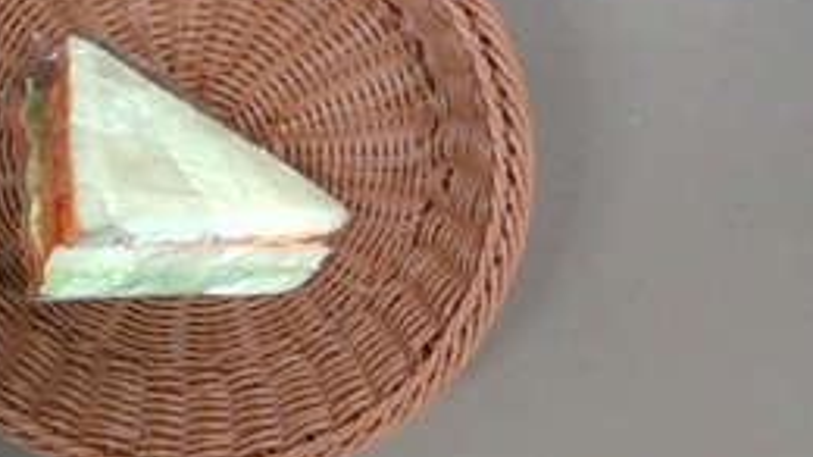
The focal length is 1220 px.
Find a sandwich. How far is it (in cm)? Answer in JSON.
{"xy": [154, 179], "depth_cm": 46.5}
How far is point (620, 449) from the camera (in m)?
0.588
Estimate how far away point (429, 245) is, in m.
0.546
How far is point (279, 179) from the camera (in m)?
0.519
